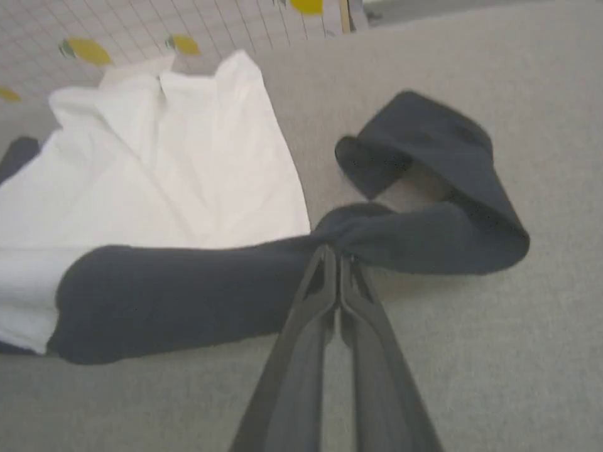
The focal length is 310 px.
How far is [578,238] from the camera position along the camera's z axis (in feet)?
0.619

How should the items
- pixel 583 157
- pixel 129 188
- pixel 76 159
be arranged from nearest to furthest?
1. pixel 583 157
2. pixel 129 188
3. pixel 76 159

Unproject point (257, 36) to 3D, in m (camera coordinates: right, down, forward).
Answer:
(-0.117, -0.510, 0.831)

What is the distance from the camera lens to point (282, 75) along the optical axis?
0.320 metres

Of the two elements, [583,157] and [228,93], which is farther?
[228,93]

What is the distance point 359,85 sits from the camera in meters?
0.285

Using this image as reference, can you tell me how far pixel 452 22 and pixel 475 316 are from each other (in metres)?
0.303

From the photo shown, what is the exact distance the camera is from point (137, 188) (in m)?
0.269

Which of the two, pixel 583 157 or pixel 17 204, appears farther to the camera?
pixel 17 204

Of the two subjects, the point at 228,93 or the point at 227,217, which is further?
the point at 228,93

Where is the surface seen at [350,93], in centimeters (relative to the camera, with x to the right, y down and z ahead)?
(4.5, -12.3, 28.2)

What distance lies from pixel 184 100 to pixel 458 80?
271 mm

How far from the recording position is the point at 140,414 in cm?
19.7

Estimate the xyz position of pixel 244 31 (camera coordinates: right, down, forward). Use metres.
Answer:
(-0.152, -0.516, 0.822)

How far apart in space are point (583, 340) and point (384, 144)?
17.4 centimetres

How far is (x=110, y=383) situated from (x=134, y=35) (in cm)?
92.2

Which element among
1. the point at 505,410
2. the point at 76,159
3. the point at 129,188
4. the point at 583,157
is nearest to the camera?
the point at 505,410

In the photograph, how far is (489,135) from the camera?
0.232 m

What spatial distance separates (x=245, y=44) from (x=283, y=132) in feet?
2.357

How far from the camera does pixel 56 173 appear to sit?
30.6cm

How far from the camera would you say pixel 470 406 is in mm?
165

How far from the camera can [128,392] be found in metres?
0.204

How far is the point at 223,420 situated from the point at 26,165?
322 mm
